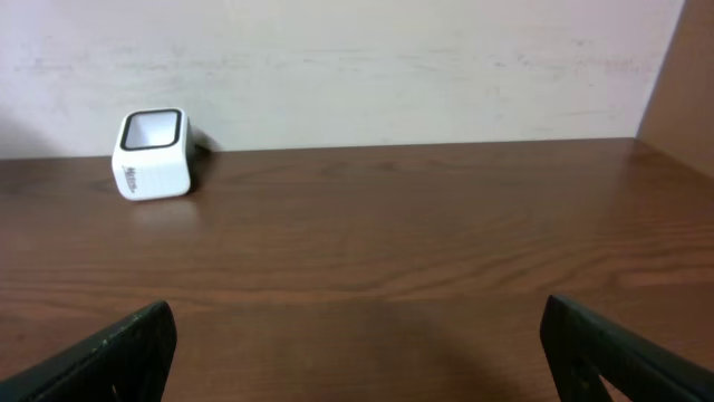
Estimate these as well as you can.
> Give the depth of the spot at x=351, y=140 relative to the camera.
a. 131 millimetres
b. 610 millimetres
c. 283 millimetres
b.
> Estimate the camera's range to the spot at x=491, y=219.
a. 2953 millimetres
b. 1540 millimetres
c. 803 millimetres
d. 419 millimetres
d.
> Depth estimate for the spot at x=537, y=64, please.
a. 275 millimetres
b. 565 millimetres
b.
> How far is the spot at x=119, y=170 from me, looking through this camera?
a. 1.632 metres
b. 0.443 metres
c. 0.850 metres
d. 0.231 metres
b.
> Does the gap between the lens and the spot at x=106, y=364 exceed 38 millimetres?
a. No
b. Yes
b.
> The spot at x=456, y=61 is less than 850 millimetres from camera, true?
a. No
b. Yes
b.
